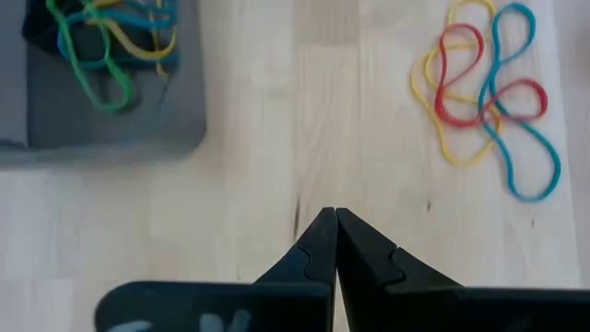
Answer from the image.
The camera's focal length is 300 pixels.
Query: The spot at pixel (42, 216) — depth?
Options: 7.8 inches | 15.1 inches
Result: 7.8 inches
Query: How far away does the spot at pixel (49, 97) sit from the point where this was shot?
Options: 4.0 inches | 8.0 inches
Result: 8.0 inches
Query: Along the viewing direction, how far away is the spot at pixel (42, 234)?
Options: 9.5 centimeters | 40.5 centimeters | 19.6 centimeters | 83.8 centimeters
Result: 19.6 centimeters
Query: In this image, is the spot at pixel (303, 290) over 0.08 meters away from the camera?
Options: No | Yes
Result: No
